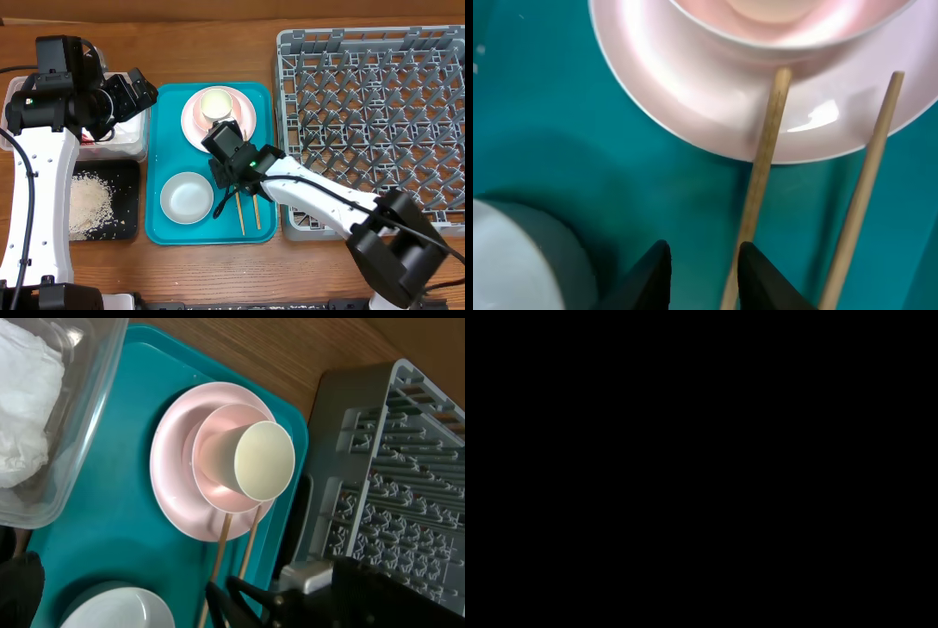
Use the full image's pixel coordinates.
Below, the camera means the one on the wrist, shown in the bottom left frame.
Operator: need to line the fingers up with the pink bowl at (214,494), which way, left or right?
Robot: Right
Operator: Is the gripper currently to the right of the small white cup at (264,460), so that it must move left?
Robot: Nope
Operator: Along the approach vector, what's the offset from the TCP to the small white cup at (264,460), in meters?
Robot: 0.189 m
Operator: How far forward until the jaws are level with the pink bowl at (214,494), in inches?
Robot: 8.1 in
